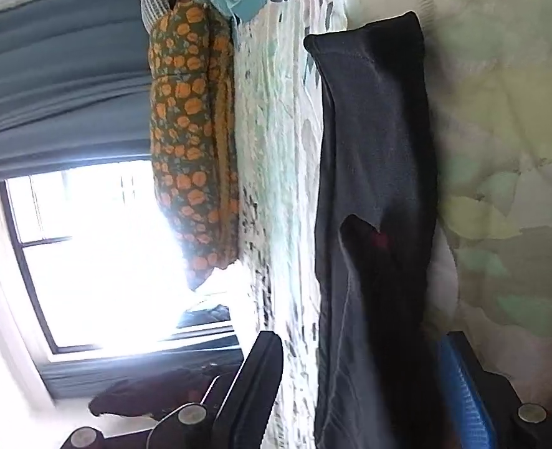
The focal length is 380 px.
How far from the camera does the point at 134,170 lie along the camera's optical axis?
2875mm

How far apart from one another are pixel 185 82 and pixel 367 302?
1.10 m

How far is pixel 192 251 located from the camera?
1.32 metres

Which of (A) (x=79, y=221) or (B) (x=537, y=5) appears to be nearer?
(B) (x=537, y=5)

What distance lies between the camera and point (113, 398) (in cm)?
272.1

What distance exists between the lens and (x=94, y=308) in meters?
3.21

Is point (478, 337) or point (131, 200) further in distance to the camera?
point (131, 200)

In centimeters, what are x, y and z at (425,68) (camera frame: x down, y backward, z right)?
(-6.6, -14.2, 5.9)

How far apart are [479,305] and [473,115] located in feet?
0.27

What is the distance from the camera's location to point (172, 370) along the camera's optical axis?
291.5 centimetres

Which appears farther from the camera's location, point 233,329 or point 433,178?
point 233,329

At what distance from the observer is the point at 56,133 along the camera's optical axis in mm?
2265

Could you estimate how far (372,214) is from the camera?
7.83 inches

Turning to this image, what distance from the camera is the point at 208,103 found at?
1174 mm

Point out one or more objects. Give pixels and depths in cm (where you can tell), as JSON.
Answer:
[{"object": "pants", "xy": [377, 162], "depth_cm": 18.1}, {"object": "window", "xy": [103, 262]}]

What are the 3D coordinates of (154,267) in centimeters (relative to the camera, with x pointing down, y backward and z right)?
(36.4, -326.2, -108.0)

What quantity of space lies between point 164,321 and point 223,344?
69.0 cm

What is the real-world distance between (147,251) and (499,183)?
10.793 feet
